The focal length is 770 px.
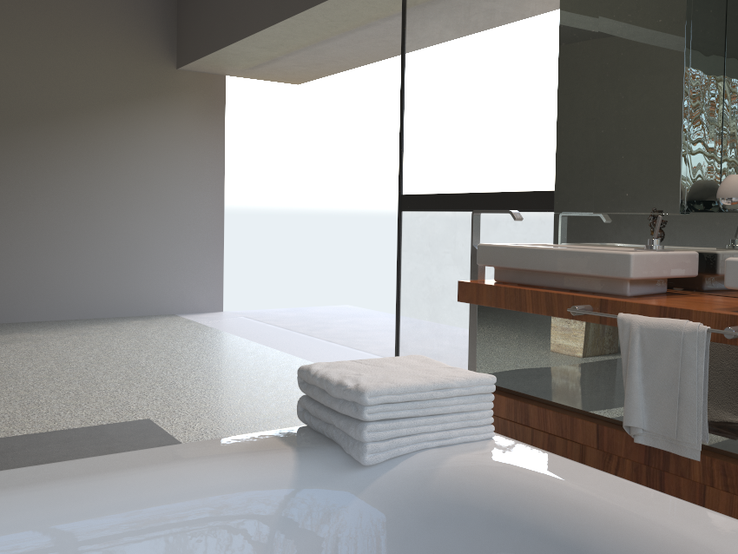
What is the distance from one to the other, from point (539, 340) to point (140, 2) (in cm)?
576

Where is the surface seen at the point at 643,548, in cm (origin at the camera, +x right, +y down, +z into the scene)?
(40, 39, 111)

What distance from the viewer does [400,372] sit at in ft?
5.22

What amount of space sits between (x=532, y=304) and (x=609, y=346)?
324 mm

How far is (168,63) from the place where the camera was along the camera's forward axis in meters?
7.19

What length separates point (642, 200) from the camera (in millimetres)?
2799

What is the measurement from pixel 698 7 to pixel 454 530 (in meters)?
2.15

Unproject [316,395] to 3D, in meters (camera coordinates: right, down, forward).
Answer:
(-0.11, 0.24, 1.57)

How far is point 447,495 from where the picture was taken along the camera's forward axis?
138 cm

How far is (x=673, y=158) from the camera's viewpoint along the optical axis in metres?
2.68

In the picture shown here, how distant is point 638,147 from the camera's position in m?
2.81

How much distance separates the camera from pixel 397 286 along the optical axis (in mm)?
4337

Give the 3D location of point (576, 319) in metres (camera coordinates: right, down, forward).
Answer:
(0.68, 0.14, 2.50)

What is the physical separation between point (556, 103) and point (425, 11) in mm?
5034

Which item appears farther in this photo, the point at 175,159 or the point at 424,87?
the point at 175,159

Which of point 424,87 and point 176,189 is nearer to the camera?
point 424,87

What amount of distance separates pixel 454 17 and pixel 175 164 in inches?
167

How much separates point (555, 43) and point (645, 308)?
3.96 metres

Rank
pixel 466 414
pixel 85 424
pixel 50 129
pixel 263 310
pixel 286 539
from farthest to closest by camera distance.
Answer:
pixel 263 310 > pixel 50 129 > pixel 85 424 > pixel 466 414 > pixel 286 539

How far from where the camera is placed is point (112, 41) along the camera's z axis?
6.92 m

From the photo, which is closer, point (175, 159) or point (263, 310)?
point (175, 159)

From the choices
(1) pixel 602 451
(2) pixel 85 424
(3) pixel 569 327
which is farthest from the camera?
(2) pixel 85 424

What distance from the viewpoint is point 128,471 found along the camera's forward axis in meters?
1.34
